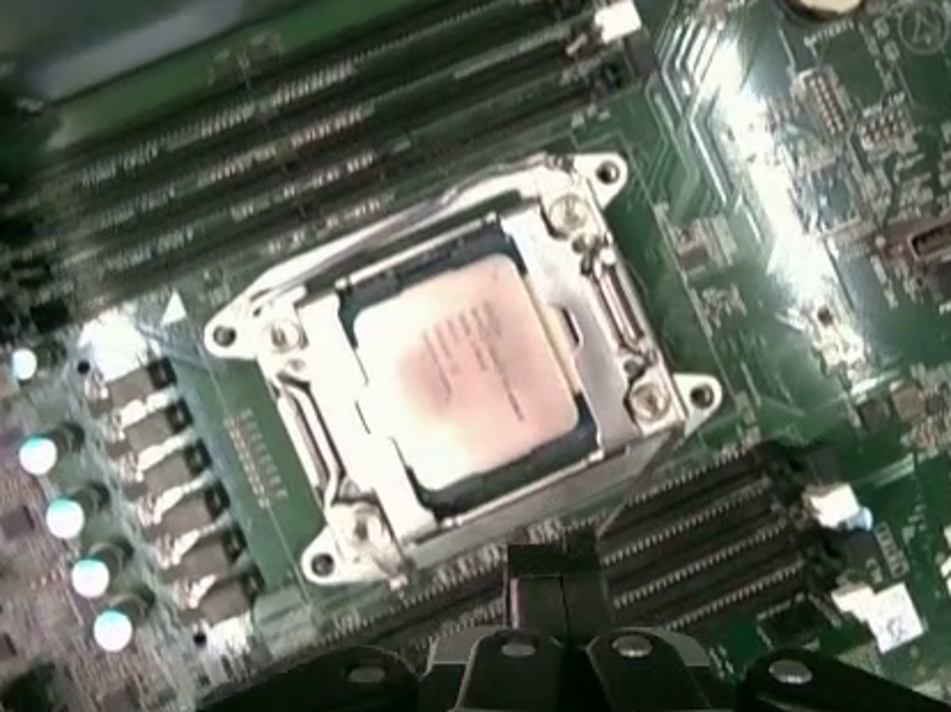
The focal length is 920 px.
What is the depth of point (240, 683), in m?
0.202
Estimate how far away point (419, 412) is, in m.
0.199
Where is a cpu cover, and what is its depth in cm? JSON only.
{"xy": [304, 283], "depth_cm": 20.3}
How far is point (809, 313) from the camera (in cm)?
21.3
